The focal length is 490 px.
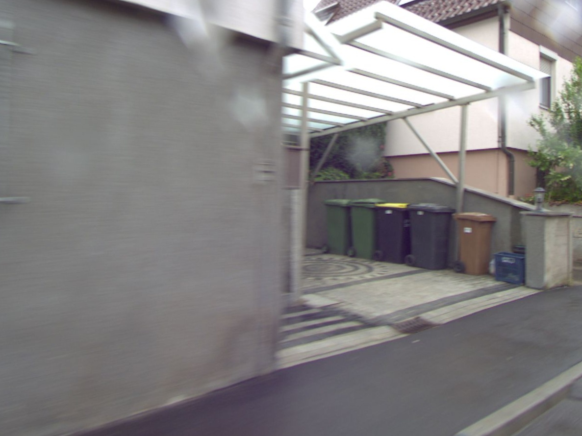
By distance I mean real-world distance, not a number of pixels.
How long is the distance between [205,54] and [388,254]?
20.3 ft

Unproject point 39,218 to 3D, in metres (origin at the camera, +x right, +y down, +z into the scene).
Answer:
(-1.31, 0.00, 2.63)

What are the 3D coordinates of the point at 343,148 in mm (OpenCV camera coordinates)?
(1287, -1618, 11522)

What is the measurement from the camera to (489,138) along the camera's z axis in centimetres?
1047

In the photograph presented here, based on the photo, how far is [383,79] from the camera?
7.07 metres

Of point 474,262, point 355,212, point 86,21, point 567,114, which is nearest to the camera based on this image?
point 86,21

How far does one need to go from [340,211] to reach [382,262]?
1.68m

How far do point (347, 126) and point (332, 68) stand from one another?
5.52 metres

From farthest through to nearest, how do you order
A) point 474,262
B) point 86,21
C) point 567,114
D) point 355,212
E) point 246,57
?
1. point 567,114
2. point 355,212
3. point 474,262
4. point 246,57
5. point 86,21

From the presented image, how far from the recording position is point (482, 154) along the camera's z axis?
10725 millimetres

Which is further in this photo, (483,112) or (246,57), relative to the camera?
(483,112)

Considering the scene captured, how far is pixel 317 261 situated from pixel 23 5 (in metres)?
6.58

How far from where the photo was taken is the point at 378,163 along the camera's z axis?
1220 cm

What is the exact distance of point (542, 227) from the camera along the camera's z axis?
21.0ft

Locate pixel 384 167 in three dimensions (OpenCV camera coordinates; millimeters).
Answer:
(2400, -1254, 12288)

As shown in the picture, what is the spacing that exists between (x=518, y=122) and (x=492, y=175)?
123 cm

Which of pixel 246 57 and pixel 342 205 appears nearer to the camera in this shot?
pixel 246 57

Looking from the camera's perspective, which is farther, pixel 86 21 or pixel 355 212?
pixel 355 212

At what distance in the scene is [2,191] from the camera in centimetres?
252

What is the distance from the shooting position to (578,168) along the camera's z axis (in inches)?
389

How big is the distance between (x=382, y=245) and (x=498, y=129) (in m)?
4.02

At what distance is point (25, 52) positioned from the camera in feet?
8.42

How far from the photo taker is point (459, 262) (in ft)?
24.9
